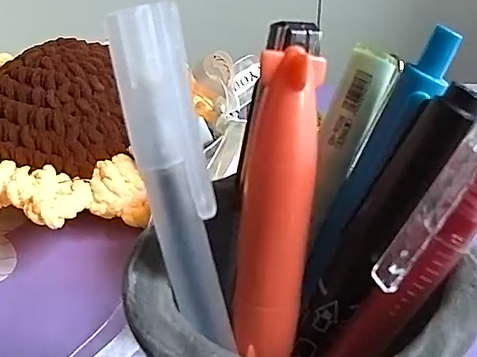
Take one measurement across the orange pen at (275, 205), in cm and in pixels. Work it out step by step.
True size ≈ 1.3 cm
Edges: (242, 202), (311, 209)
Size in pixels = sqrt((311 - 242)^2 + (209 - 202)^2) = 69 px
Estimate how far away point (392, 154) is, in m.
0.09
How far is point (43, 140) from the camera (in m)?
0.23
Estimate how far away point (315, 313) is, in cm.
10.8
